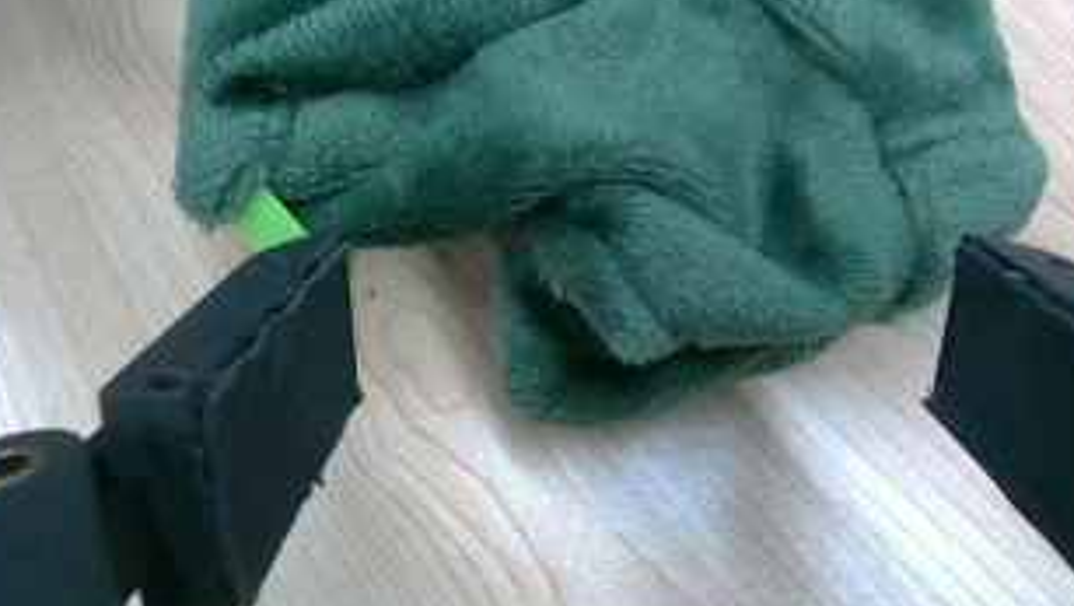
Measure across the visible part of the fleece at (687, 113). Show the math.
True size ≈ 13.8 cm
Opposite edges: (183, 113), (1019, 113)
Size in pixels = 1019 - 183 = 836 px
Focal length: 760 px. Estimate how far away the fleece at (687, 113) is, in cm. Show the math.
Distance = focal length · true size / size in pixels = 760 · 13.8 / 836 = 12.5 cm
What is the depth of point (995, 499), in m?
0.142
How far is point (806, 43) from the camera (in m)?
0.122
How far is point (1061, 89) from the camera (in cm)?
18.0
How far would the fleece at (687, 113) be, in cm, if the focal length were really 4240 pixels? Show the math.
Distance = focal length · true size / size in pixels = 4240 · 13.8 / 836 = 70.0 cm
